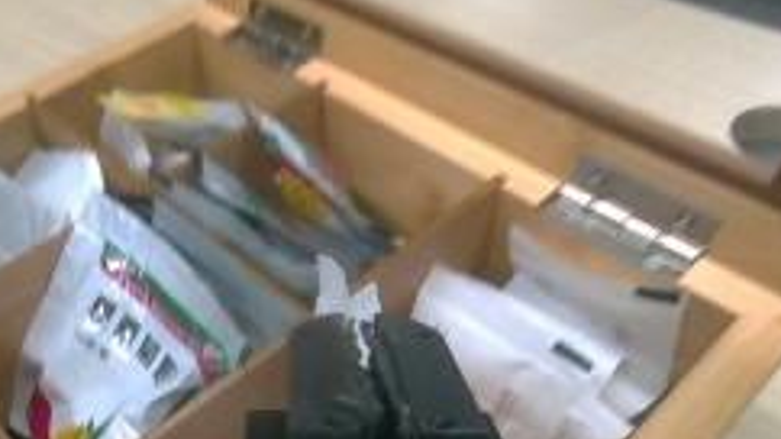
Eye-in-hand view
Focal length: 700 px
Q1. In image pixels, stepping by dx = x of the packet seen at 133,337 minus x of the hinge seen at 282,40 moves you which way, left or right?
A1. Left.

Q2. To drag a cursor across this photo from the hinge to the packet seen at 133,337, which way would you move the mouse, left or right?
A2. Left.

